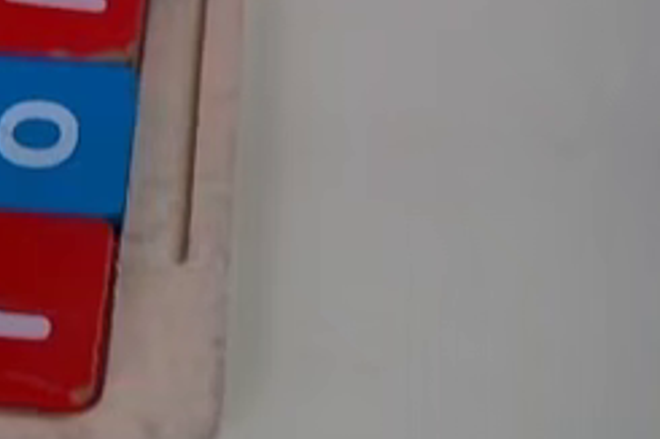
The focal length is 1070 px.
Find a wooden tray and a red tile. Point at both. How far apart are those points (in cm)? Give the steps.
Wooden tray: pixel (152, 418), depth ≈ 16.2 cm
Red tile: pixel (9, 332), depth ≈ 16.3 cm
Offset in the image plane ≈ 2.6 cm
Depth offset = 16.3 − 16.2 = 0.1 cm
Straight-line distance = √(offset in the image plane² + depth offset²) = √(2.6² + 0.1²) = 2.6 cm
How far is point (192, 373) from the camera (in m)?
0.167
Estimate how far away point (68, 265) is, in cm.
17.0
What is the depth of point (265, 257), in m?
0.183
